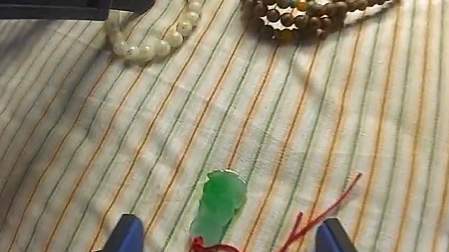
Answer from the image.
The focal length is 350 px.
the green pendant longest dimension (meters): 0.031
the green pendant grasp width (meters): 0.016
